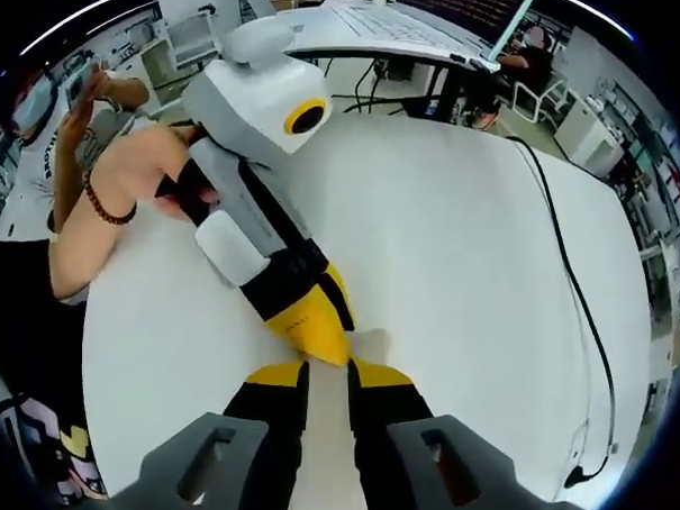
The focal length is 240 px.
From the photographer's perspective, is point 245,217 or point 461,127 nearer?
point 245,217

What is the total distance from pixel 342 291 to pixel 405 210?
0.097 meters

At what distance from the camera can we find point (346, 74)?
1.233 metres

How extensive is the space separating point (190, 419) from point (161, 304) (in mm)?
98

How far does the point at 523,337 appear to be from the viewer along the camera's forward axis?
0.518 ft

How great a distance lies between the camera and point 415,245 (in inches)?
7.40

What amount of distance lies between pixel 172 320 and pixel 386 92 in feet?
6.341

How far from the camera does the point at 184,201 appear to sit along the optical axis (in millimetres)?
96

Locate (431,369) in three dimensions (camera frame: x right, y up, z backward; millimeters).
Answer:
(67, -82, -149)

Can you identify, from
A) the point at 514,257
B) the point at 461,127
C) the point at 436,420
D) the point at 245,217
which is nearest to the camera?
the point at 436,420

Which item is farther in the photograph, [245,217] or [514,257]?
[514,257]

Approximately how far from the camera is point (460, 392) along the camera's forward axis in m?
0.141

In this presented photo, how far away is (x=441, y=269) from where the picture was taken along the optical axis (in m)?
0.181

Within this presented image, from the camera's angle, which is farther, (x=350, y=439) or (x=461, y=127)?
(x=461, y=127)

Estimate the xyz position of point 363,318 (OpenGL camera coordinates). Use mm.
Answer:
(17, -45, -162)

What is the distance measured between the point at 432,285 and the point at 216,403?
0.611ft

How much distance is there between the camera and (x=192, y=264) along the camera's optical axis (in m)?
0.171

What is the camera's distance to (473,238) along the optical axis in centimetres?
19.5

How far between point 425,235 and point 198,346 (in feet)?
0.667

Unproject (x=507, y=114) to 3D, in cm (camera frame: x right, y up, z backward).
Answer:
(130.4, 108.2, -123.8)

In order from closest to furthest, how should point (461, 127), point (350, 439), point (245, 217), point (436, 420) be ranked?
point (436, 420), point (245, 217), point (350, 439), point (461, 127)

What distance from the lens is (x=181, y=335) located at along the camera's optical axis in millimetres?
147

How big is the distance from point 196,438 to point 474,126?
1.952 m
